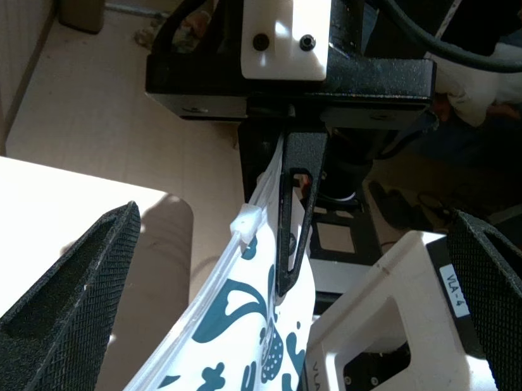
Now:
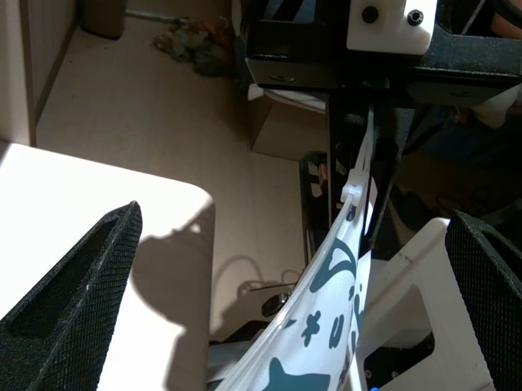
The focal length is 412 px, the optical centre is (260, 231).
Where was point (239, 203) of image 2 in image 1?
[222, 201]
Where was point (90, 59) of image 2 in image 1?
[68, 54]
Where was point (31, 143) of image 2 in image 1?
[0, 151]
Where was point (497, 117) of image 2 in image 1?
[478, 115]
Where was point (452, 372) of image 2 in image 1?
[428, 386]
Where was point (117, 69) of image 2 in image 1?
[96, 65]
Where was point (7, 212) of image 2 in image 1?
out of view
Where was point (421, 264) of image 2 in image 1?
[398, 276]
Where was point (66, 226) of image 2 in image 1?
[37, 239]
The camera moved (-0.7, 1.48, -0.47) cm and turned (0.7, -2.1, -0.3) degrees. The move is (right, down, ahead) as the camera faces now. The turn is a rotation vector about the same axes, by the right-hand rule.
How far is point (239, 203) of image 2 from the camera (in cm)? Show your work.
Same point in image 1: (222, 201)
Lens distortion: small
With the camera's turn undone = (222, 201) rotated by (-0.7, 2.1, 0.3) degrees = (237, 206)
Parallax in y = 206 − 203 = 3 px, too small to triangulate
Depth ≈ 159.1 cm
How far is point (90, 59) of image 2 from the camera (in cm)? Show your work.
Same point in image 1: (68, 54)
Lens distortion: small
With the camera's turn undone = (68, 54) rotated by (-0.7, 2.1, 0.3) degrees = (88, 62)
Parallax in y = 62 − 59 = 3 px, too small to triangulate
Depth ≈ 176.1 cm
